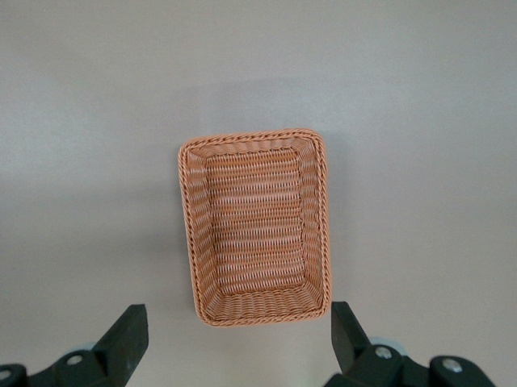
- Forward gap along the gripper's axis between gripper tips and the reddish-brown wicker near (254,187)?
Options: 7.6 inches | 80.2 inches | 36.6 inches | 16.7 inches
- 16.7 inches
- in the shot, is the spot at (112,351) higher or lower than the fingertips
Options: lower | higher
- lower
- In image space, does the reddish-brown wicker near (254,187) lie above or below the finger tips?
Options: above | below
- above
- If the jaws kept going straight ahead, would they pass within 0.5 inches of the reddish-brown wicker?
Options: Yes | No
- No
